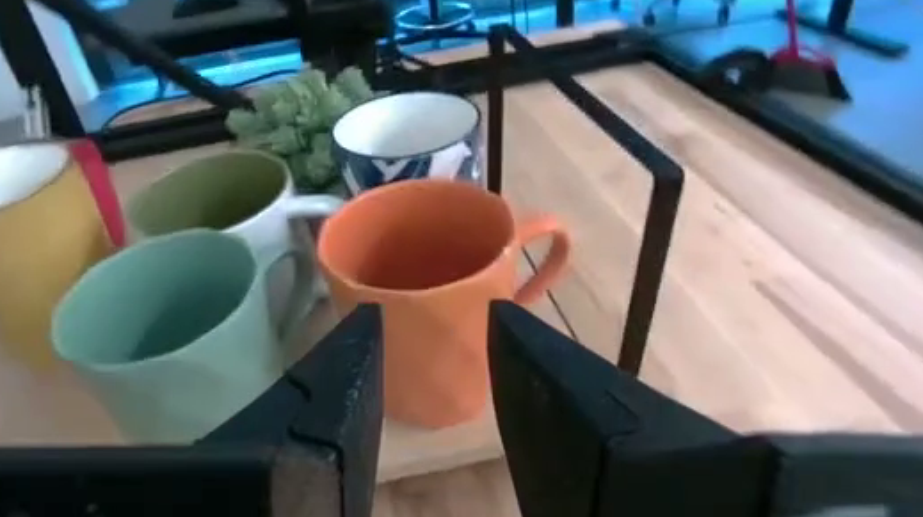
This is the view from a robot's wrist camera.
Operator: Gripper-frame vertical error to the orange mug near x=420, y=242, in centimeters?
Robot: 5.7 centimeters down.
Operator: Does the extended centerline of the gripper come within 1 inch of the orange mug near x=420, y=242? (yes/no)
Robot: no
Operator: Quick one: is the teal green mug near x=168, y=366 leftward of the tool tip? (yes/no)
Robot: yes
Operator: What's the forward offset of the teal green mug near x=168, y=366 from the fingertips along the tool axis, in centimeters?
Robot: About 8.4 centimeters.
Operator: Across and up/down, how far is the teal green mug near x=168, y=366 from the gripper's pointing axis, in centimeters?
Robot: 9.0 centimeters left, 6.8 centimeters down.
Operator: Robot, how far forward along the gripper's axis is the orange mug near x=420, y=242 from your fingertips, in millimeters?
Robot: 178 millimeters forward.
